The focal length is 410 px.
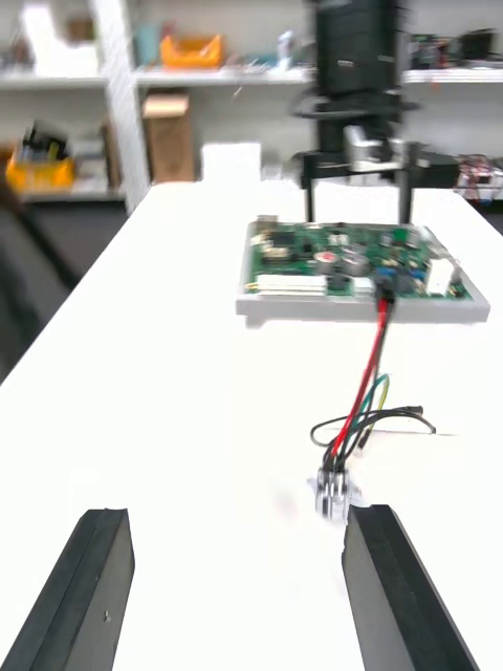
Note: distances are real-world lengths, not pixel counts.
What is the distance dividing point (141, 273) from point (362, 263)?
1.406ft

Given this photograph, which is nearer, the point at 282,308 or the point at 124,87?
the point at 282,308

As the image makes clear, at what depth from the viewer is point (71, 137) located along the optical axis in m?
2.714

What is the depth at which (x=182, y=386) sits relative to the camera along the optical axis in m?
0.463

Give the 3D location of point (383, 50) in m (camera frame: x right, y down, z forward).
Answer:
(0.116, -0.243, 0.348)

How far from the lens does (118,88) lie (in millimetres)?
2292

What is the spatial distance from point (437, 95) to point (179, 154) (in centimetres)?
165.1

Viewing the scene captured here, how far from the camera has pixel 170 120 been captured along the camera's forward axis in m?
2.434

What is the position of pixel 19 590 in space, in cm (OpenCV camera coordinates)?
(-16.3, 18.4, 29.0)

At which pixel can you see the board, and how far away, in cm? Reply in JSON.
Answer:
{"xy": [346, 258], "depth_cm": 36.5}

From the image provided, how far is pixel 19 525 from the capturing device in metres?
0.328

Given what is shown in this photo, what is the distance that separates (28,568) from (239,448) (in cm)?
19.2

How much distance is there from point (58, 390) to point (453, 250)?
692mm

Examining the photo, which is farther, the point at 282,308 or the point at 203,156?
the point at 203,156

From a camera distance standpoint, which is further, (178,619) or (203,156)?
(203,156)

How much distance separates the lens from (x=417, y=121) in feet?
8.635

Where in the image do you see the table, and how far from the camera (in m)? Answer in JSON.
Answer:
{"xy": [231, 440], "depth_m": 0.402}

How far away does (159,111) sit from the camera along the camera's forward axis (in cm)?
233.2

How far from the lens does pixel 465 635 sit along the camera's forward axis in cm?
27.1
